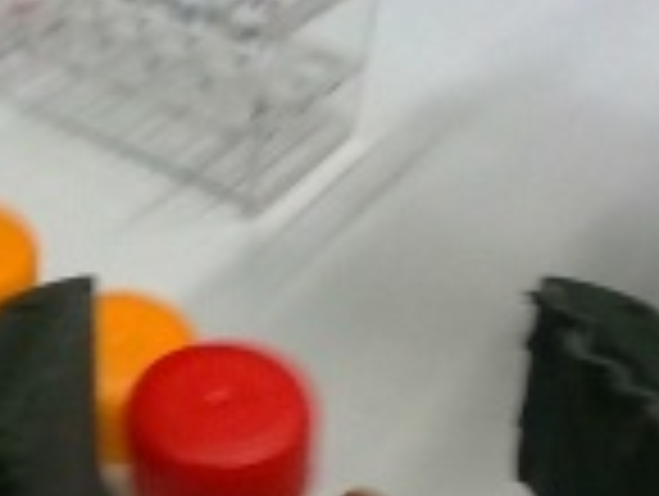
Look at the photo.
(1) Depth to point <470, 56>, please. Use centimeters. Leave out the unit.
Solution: 49
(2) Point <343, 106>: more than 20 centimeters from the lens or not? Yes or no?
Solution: Yes.
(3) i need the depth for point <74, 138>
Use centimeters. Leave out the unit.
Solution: 39
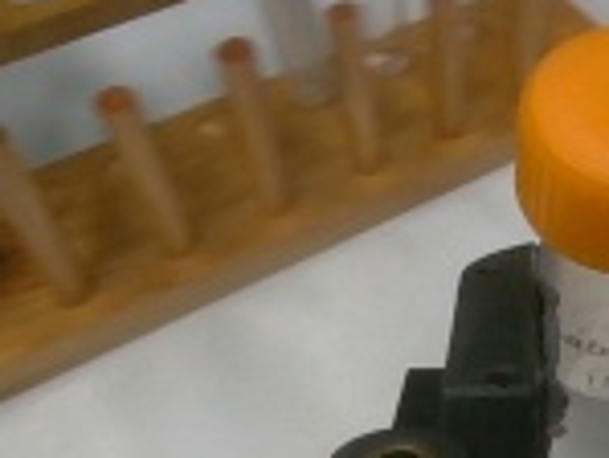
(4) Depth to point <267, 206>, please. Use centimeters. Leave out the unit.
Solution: 27
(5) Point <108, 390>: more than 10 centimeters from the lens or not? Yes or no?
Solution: Yes.
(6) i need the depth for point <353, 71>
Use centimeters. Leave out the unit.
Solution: 25
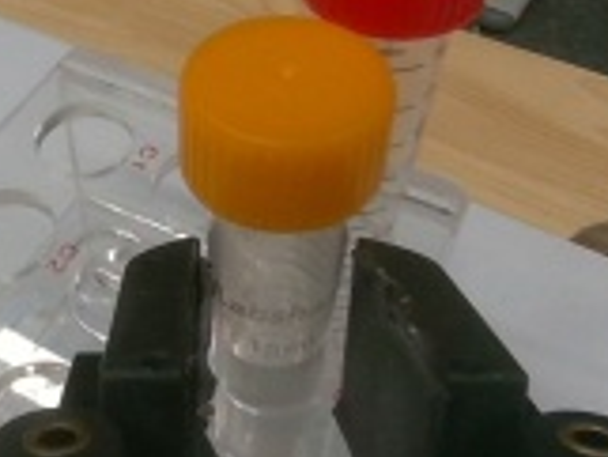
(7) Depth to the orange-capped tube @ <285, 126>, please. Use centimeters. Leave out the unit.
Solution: 6
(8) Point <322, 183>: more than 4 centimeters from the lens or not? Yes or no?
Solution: Yes.
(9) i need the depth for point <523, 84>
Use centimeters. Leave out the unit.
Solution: 30
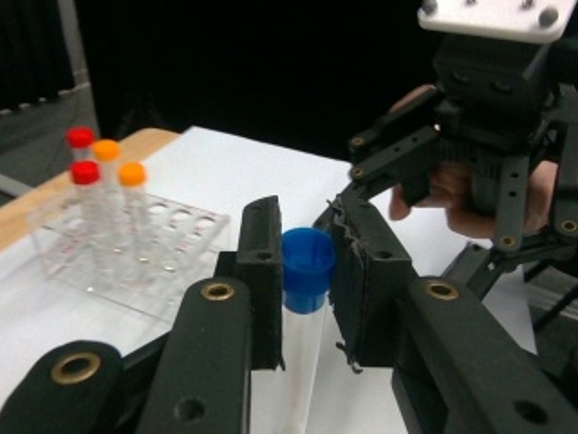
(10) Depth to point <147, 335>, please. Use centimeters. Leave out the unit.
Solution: 32
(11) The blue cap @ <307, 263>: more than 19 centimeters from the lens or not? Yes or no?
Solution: No.
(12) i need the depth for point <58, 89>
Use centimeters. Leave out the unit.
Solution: 233
